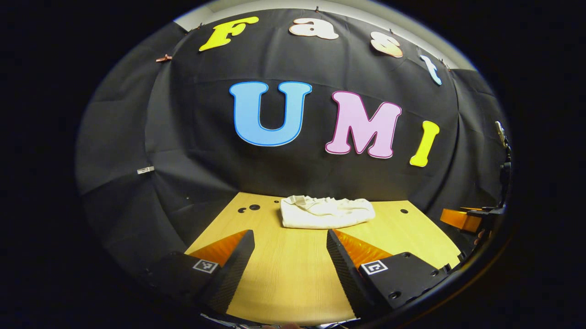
For this image, determine the depth of the wooden table seen at (293,274). A rough figure will do. -> Approx. 13 inches
For pixel (346,139) and pixel (280,175), whose distance to the camera is larger? -> Pixel (280,175)
Pixel (280,175) and the white garment seen at (326,212): distance? A rough figure will do. -> Approx. 12 inches
